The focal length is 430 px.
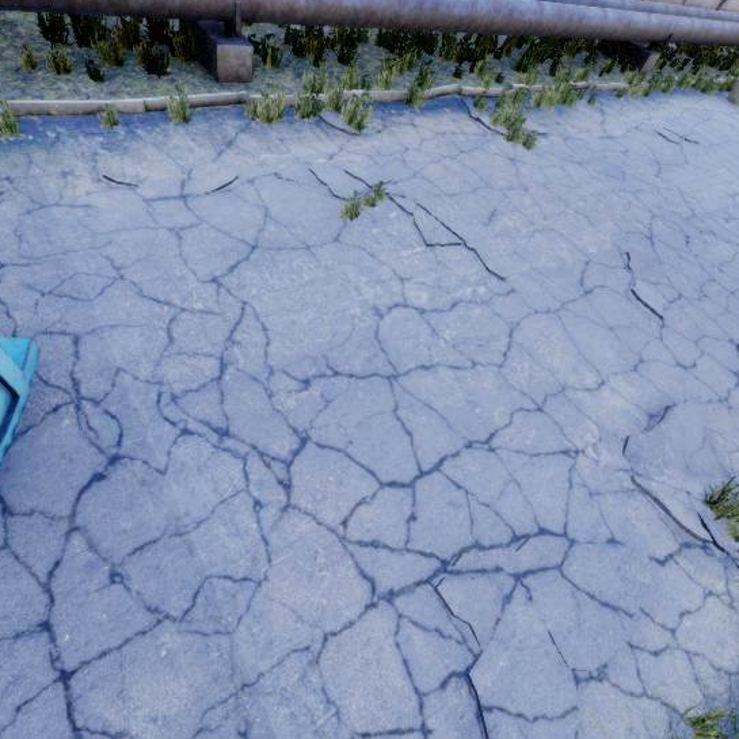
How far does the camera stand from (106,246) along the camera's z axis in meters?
4.33

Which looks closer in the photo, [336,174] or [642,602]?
[642,602]

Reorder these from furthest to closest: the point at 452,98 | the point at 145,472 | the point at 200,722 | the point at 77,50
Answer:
the point at 452,98 → the point at 77,50 → the point at 145,472 → the point at 200,722

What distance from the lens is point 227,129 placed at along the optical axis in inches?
241

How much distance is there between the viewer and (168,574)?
2.80 meters

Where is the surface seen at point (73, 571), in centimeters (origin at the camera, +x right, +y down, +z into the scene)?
(-188, 129, 268)

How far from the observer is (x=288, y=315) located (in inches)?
172

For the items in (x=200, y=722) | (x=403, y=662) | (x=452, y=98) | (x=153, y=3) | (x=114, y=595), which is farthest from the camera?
(x=452, y=98)

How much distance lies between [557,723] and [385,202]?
18.6 feet

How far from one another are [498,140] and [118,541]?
843cm

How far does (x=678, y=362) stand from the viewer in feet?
17.9

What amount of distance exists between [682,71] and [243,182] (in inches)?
647

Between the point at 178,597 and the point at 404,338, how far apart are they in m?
3.04

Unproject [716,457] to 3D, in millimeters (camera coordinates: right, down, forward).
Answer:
(3604, 924, 4575)

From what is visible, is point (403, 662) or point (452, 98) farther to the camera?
point (452, 98)

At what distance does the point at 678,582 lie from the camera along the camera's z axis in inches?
145

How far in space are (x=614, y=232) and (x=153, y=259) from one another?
6721mm

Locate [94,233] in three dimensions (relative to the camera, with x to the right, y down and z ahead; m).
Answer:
(-2.80, -1.37, 4.39)

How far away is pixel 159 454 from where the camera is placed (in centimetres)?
324

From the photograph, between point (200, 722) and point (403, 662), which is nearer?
point (200, 722)

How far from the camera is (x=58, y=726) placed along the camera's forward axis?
2.25 meters

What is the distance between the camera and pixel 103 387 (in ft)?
11.3

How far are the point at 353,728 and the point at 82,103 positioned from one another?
7.09 m
